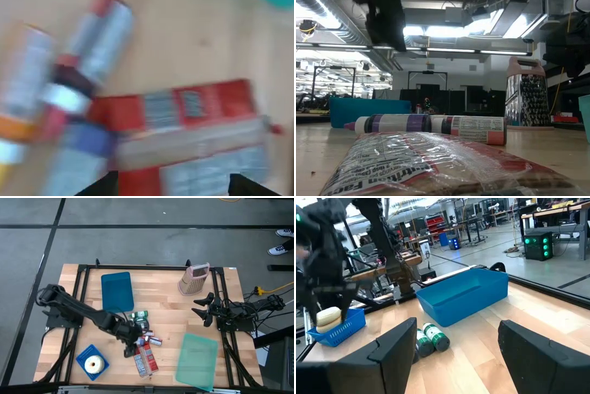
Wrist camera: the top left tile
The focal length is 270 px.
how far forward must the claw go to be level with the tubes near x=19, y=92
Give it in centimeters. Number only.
8.6

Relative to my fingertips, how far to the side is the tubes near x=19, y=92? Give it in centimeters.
left by 9.7

